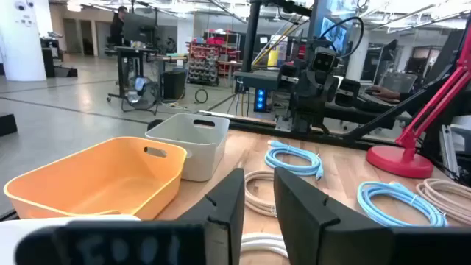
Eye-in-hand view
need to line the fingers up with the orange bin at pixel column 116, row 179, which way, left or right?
Left, judging by the image.
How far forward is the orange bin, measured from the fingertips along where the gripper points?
That'd be 10.7 inches.
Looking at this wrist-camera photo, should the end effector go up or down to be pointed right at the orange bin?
Down in the wrist-cam view.
